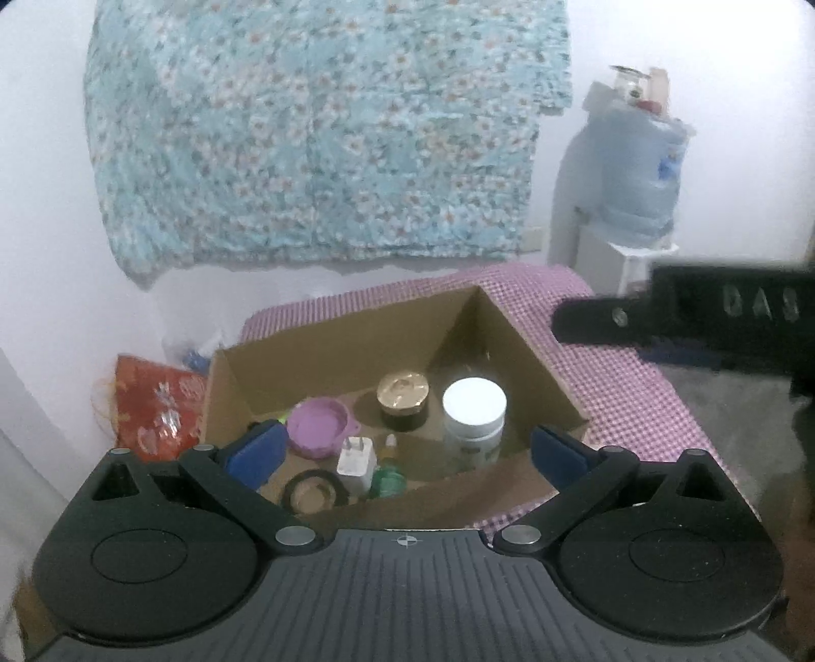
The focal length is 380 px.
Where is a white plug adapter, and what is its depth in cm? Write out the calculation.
Position in the image: (357, 464)
Opposite edges: (338, 459), (375, 470)
Apparent size = √((375 - 338)² + (470 - 459)²) = 39 px
Actual size ≈ 3.5 cm
Depth = focal length × actual size / apparent size = 380 × 3.5 / 39 = 34.1 cm
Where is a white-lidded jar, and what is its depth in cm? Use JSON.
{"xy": [474, 408], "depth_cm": 29.1}
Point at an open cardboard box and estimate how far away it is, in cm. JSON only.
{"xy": [520, 347], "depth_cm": 35.0}
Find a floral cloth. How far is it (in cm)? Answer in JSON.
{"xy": [316, 128], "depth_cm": 82.6}
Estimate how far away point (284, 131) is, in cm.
81.3
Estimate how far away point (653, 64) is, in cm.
79.6
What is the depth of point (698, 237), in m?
1.223
